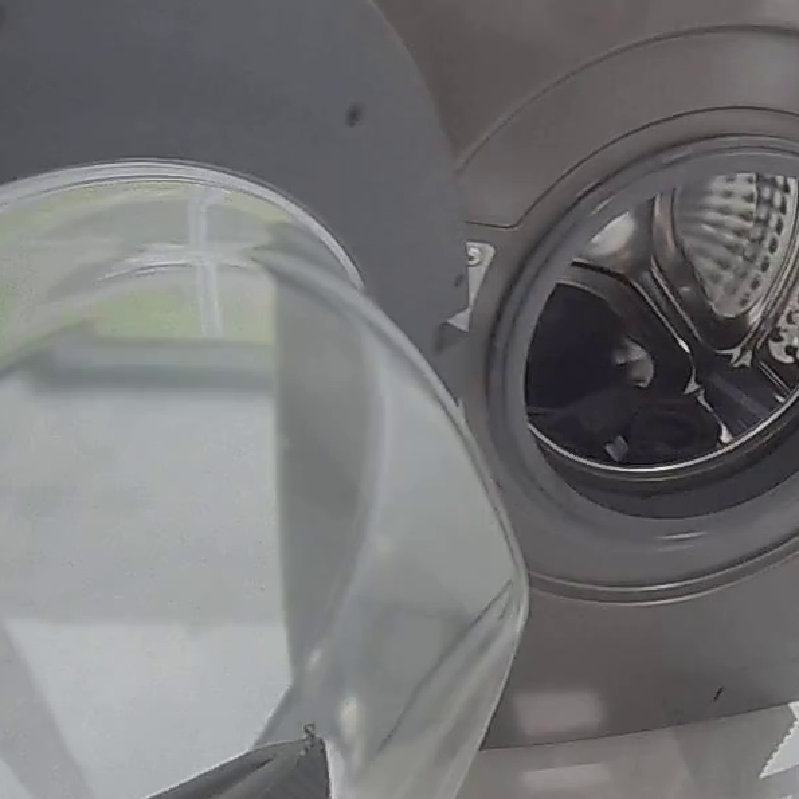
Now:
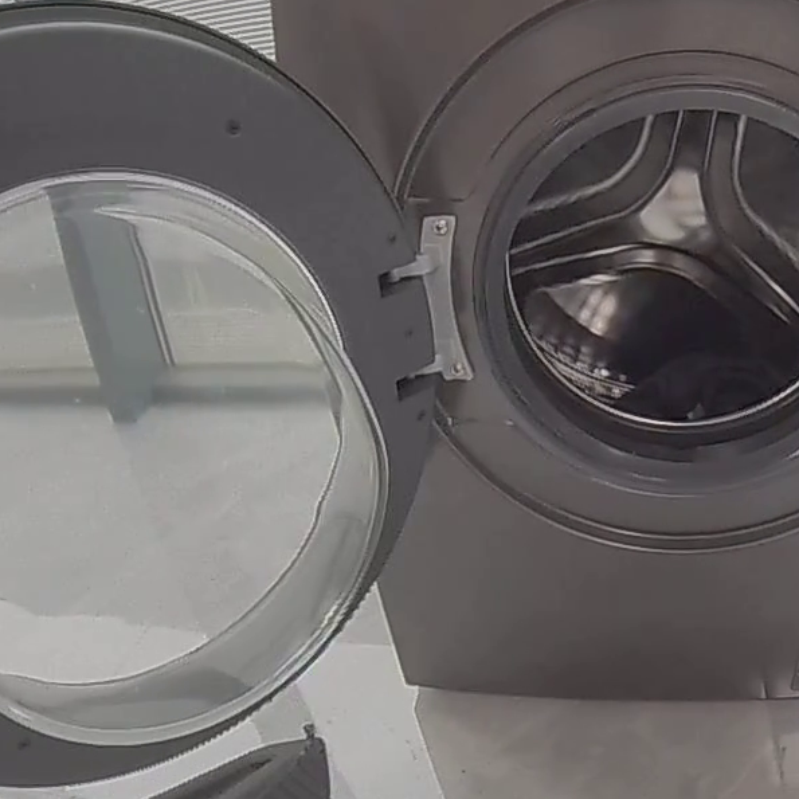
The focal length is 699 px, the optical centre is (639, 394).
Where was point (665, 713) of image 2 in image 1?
[577, 750]
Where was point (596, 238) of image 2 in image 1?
hidden
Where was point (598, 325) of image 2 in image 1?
hidden
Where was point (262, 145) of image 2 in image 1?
[375, 146]
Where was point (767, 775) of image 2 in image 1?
out of view
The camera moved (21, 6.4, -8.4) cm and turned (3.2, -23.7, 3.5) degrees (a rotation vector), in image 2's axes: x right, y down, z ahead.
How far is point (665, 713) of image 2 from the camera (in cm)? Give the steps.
In image 1: (577, 750)
Lens distortion: too large to triangulate
Depth ≈ 72.2 cm
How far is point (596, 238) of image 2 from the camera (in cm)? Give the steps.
In image 1: hidden, so can't triangulate
Depth ≈ 76.3 cm
